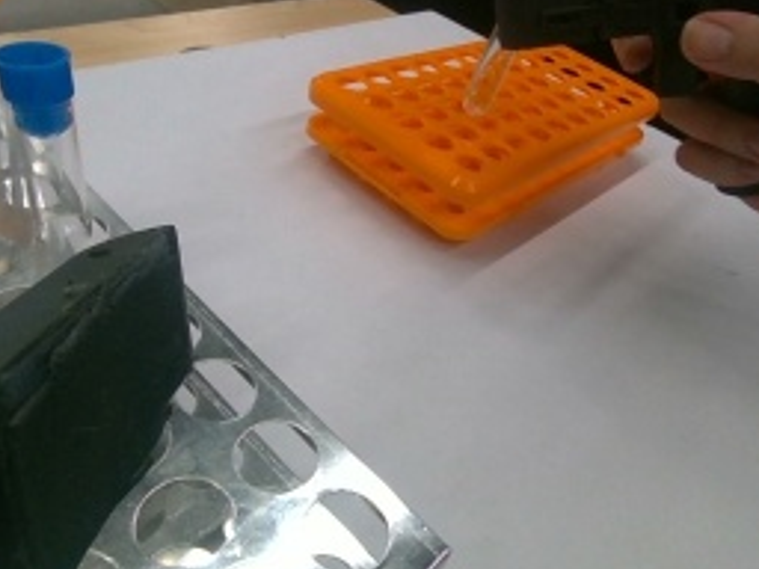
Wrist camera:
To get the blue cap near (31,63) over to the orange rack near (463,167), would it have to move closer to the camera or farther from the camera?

farther

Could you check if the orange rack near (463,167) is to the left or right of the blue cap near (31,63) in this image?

right

